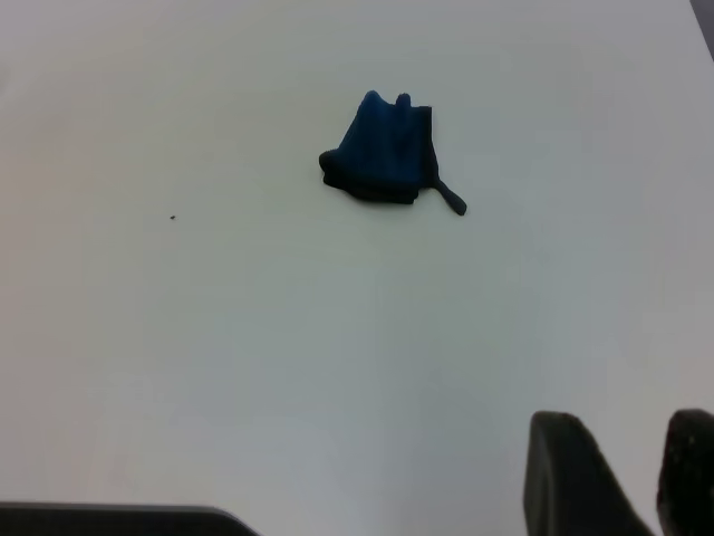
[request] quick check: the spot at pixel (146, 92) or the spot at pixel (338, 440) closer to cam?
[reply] spot at pixel (338, 440)
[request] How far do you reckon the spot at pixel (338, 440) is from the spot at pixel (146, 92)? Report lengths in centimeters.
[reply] 39.4
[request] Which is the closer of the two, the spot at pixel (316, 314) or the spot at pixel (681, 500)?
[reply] spot at pixel (681, 500)
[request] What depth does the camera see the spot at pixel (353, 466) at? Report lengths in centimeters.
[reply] 46.9
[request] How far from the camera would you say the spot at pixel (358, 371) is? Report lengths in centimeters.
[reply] 50.6
